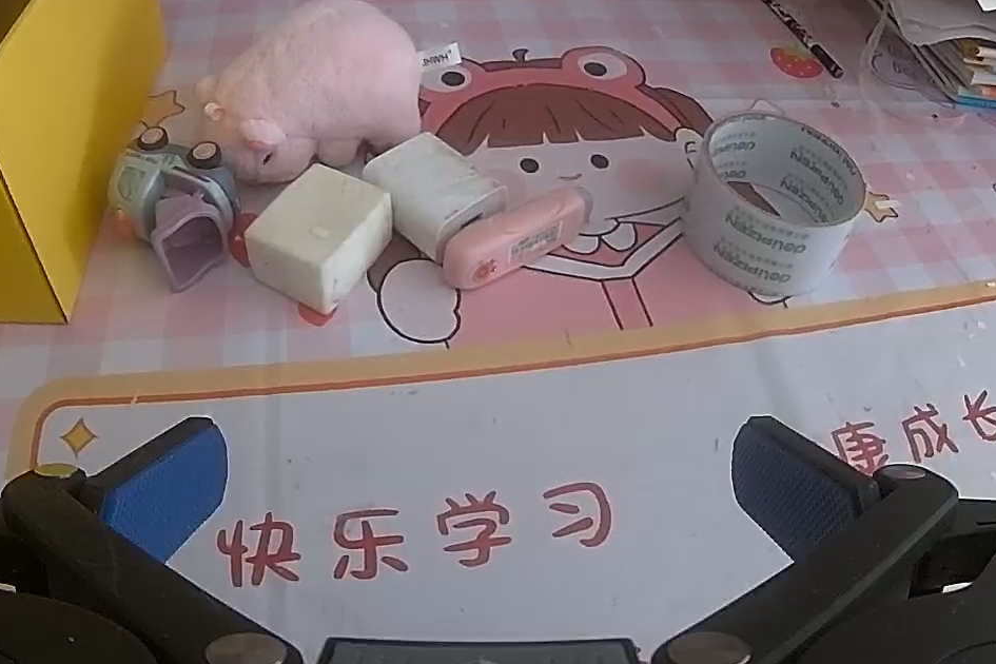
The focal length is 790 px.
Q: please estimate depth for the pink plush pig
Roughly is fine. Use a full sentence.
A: The pink plush pig appears at a camera distance of 13 inches.
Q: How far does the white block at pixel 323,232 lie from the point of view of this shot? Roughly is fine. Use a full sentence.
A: The distance from the camera to the white block at pixel 323,232 comes out to 12 inches.
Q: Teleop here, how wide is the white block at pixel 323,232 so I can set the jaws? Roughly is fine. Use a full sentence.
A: The white block at pixel 323,232 measures 2 inches across.
